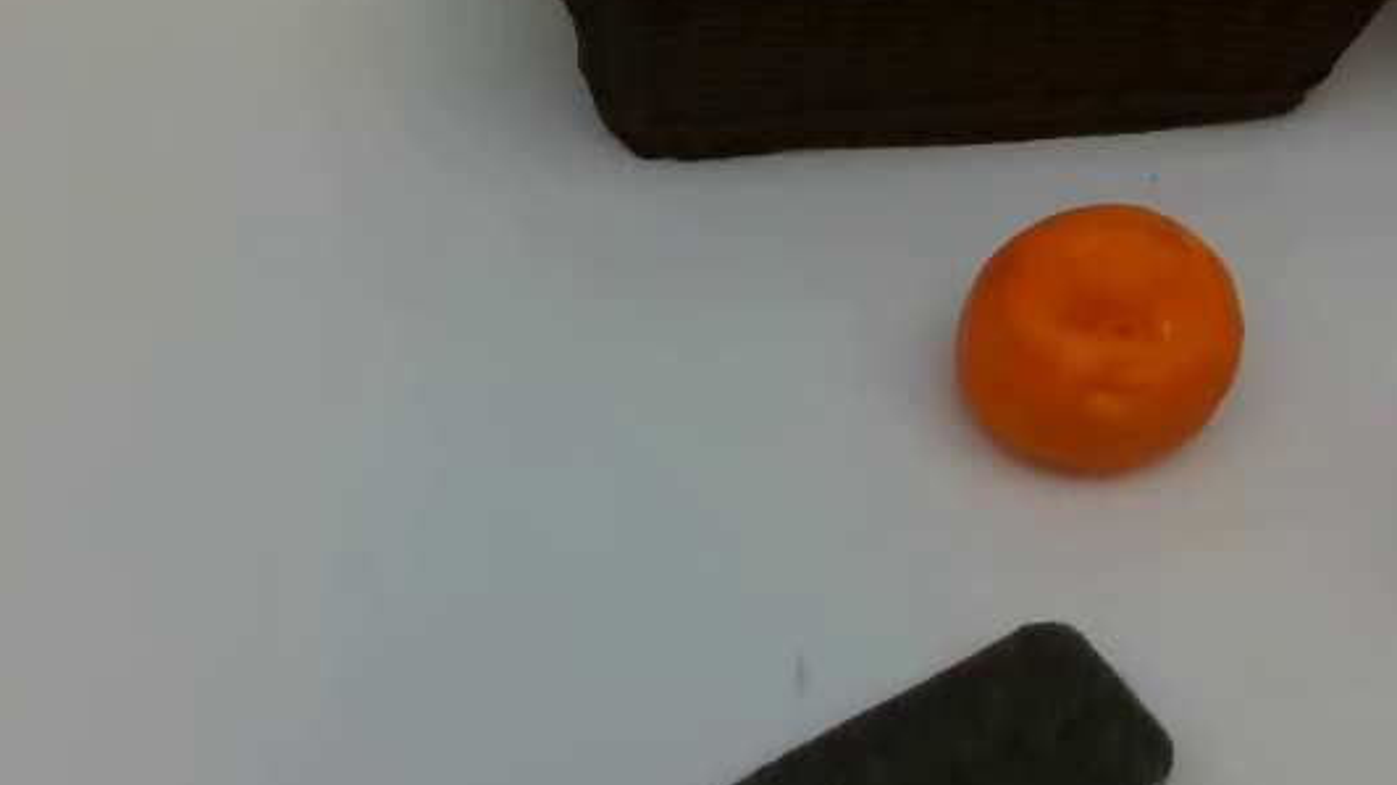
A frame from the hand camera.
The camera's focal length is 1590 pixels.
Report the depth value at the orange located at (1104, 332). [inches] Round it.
about 17 inches

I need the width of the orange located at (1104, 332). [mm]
about 74 millimetres

